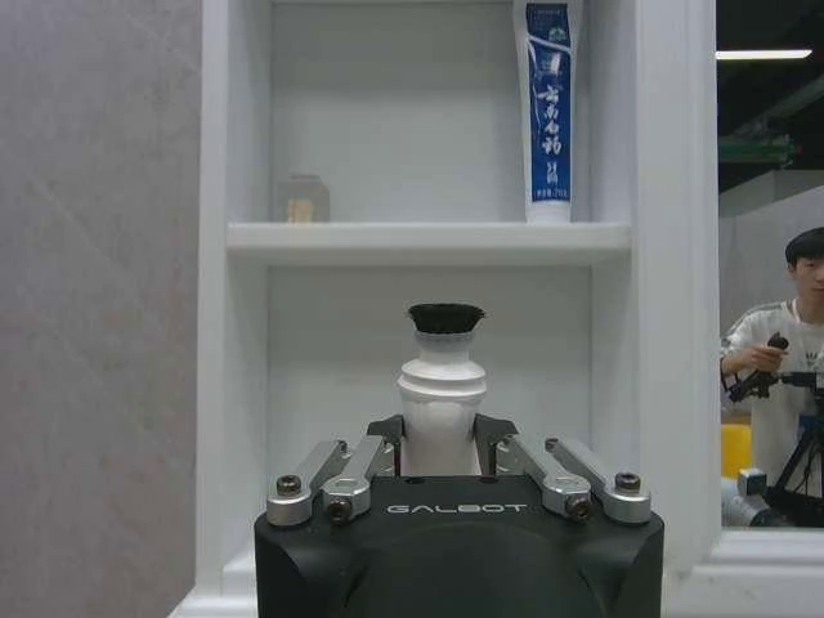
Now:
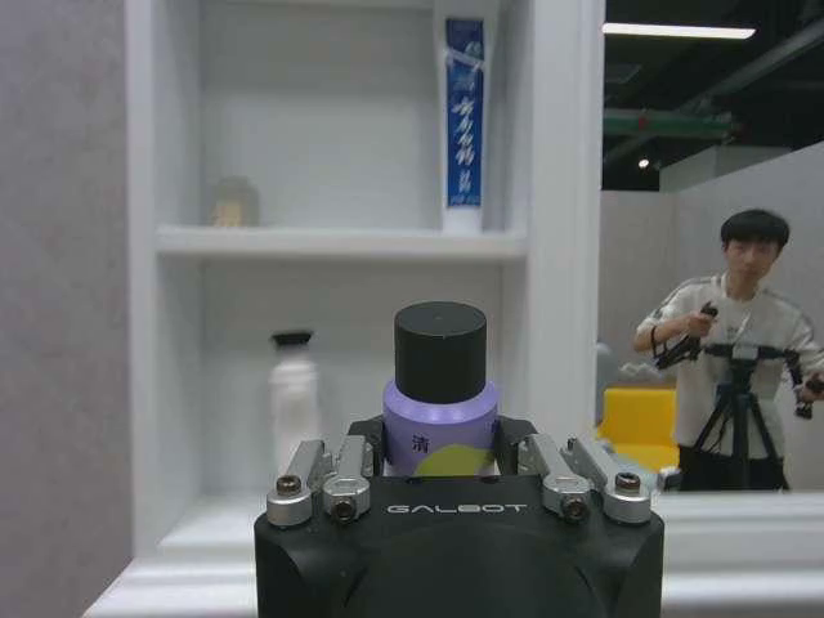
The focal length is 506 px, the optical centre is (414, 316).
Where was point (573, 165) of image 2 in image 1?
[684, 143]
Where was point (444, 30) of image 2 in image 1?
[525, 17]
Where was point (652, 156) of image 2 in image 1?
hidden
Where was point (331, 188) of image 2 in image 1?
[404, 188]
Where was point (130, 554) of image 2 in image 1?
[193, 578]
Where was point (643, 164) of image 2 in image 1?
hidden
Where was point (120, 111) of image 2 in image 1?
[191, 116]
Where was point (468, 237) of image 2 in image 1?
[558, 228]
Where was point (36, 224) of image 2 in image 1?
[106, 231]
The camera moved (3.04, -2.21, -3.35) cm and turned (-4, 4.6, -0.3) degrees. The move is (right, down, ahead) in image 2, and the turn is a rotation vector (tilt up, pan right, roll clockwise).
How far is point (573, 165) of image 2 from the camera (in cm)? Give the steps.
Same point in image 1: (684, 143)
Lens distortion: small
With the camera's turn undone = (684, 143) rotated by (4, -4.6, 0.3) degrees = (641, 111)
Shift in x = 641 - 573 = 68 px
Pixels from centre = 641 - 414 = 227 px
Depth = (focal length * move right - pixels from centre * move ahead) / shift = (506 * 3.04 - 227 * (-3.35)) / 68 = (1538.24 - (-760.45)) / 68 = 2298.69 / 68 = 33.8 cm
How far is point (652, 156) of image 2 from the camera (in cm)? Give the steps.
Same point in image 1: hidden, so can't triangulate
Depth: about 392.6 cm
